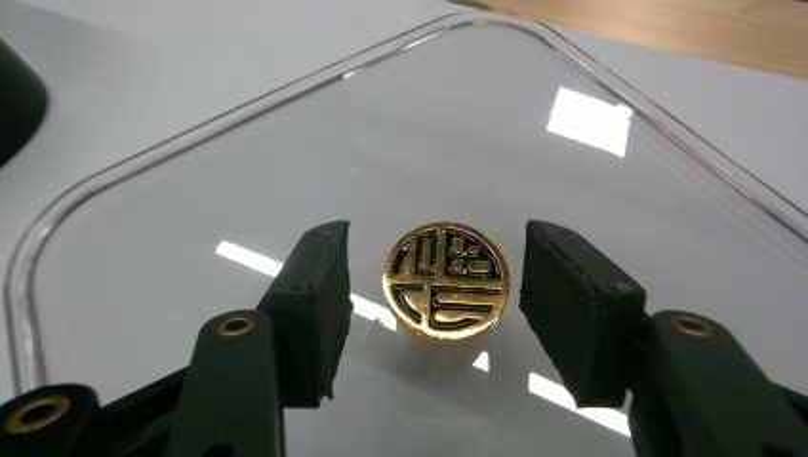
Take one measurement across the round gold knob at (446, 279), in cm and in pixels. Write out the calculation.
True size ≈ 3.3 cm
Opposite edges: (446, 223), (446, 339)
Size in pixels = 339 - 223 = 116 px
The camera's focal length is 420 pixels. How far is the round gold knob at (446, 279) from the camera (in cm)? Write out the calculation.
Depth = focal length × true size / size in pixels = 420 × 3.3 / 116 = 11.9 cm
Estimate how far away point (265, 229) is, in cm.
16.0
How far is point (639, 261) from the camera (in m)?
0.14
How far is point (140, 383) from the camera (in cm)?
13.4
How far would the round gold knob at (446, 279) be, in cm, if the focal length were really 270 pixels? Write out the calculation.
Depth = focal length × true size / size in pixels = 270 × 3.3 / 116 = 7.7 cm
